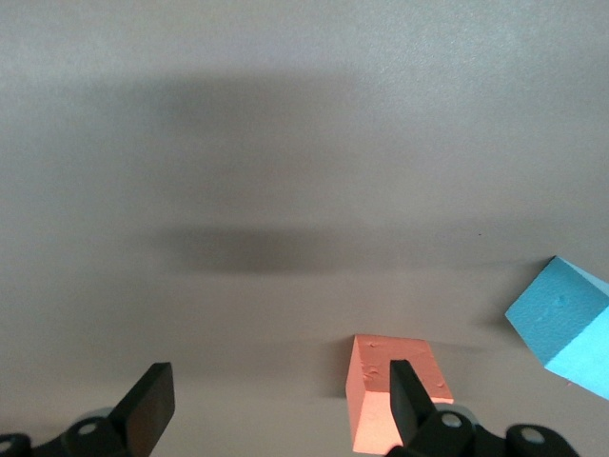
The off-center distance of the cyan block at 559,316 from the gripper centerline is 17.8 centimetres to the right.
The camera is separated from the cyan block at 559,316 by 24.1 centimetres.
Measured sideways from the fingers, the position of the orange block at 375,435 is 6.0 centimetres to the right.
The remaining forward travel before the fingers are even with the orange block at 375,435 is 8.5 centimetres.
